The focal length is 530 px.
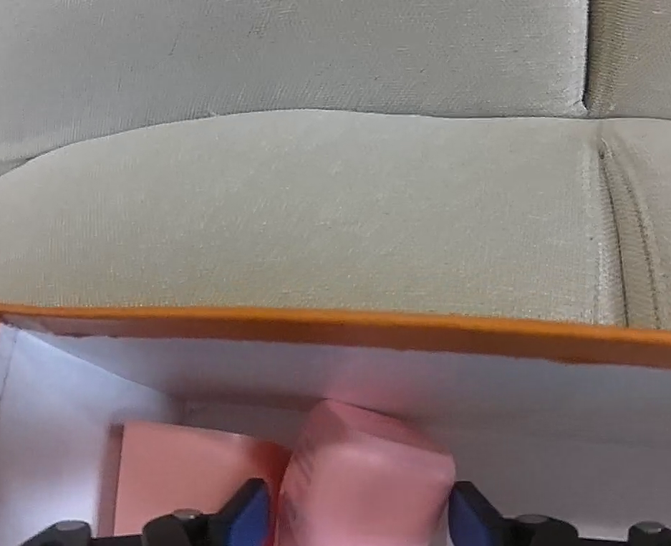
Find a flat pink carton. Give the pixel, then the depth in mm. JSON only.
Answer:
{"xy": [175, 477], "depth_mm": 132}

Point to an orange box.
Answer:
(296, 319)

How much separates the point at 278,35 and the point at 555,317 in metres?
0.206

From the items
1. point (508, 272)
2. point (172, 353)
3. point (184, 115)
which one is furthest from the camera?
point (184, 115)

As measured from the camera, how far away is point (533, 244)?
0.691 ft

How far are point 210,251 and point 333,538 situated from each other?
0.168m

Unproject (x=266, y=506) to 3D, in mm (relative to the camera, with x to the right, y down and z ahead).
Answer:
(-17, 57, 121)

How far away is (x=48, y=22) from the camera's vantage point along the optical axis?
0.286 m

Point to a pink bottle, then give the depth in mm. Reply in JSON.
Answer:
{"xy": [361, 498], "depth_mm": 112}

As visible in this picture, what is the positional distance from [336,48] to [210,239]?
124 millimetres

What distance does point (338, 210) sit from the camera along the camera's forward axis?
24.3cm

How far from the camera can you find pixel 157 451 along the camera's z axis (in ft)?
0.447

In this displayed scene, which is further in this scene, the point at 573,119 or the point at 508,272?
the point at 573,119

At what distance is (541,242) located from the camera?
0.689 feet

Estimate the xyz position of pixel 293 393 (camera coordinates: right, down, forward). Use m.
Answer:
(-0.012, 0.033, 0.143)

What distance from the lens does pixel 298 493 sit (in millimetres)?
116

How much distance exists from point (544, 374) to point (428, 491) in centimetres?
4.0

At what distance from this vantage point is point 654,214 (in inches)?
8.07

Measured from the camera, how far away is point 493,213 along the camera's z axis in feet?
0.731

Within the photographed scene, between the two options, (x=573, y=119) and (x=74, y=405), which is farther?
(x=573, y=119)
